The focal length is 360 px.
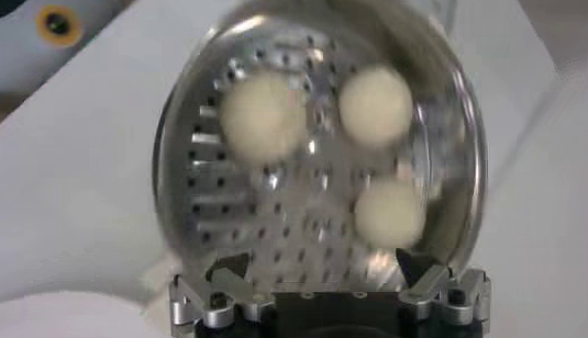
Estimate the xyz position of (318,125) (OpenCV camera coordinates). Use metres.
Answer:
(0.024, -0.043, 0.358)

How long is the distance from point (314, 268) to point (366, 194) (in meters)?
0.089

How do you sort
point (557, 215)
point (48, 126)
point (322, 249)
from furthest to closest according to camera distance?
point (557, 215) > point (48, 126) > point (322, 249)

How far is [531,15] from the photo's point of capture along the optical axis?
0.980m

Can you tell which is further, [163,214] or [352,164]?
[352,164]

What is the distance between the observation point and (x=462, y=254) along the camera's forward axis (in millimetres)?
339

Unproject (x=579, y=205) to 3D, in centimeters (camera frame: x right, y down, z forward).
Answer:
(43.3, 5.6, 52.5)

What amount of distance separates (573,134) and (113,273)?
75.3 cm

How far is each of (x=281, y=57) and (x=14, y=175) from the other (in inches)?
12.06

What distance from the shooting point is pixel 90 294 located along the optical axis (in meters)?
0.385

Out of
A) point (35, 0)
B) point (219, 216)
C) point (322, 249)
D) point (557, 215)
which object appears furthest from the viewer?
point (35, 0)

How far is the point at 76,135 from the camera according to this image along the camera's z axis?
409mm

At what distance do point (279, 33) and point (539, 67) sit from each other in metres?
0.625

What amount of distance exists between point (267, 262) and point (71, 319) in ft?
0.767

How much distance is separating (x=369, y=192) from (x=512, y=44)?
53.1cm

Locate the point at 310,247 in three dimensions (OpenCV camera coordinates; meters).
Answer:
(0.016, 0.077, 0.355)

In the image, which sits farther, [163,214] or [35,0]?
[35,0]

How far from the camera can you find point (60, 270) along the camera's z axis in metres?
0.403

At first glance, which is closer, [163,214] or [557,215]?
[163,214]

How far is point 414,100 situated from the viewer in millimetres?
387

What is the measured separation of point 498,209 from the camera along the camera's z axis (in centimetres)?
62.8

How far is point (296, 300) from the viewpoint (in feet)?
0.525

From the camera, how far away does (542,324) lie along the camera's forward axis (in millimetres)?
457
